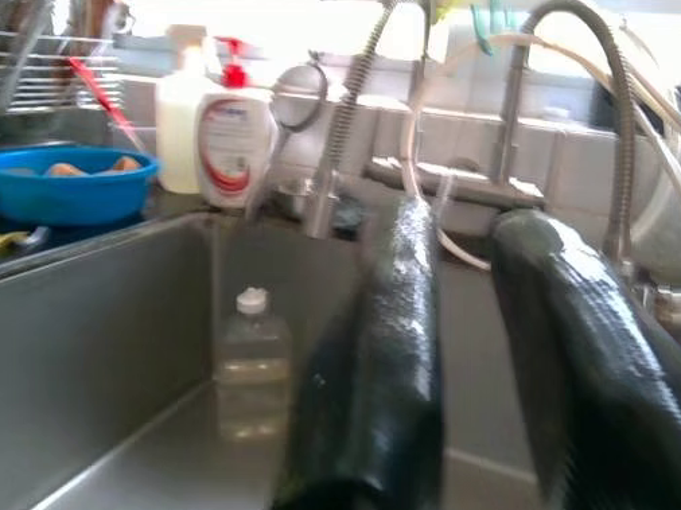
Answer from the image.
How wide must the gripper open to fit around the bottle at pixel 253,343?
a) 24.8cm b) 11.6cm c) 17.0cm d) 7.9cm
d)
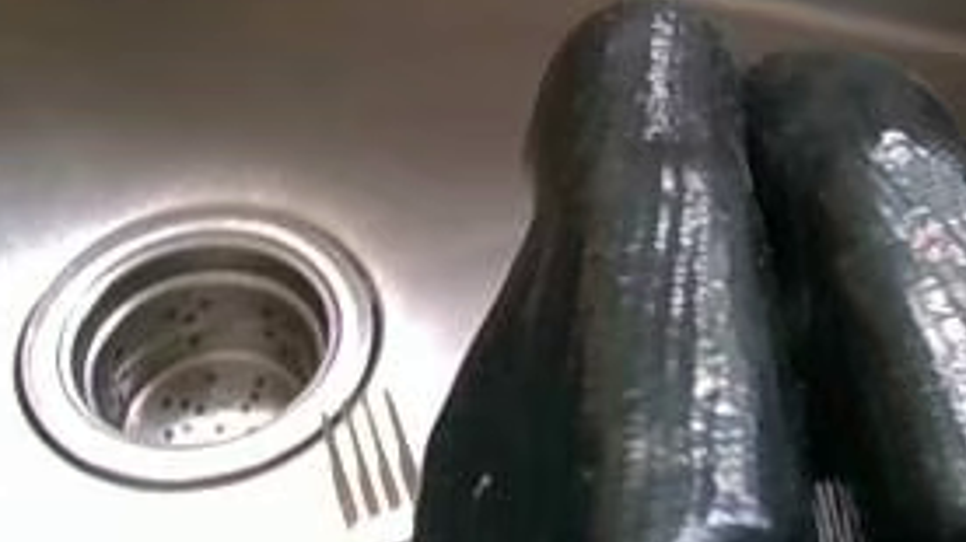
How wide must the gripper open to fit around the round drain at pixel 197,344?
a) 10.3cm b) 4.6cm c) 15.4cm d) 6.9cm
a)
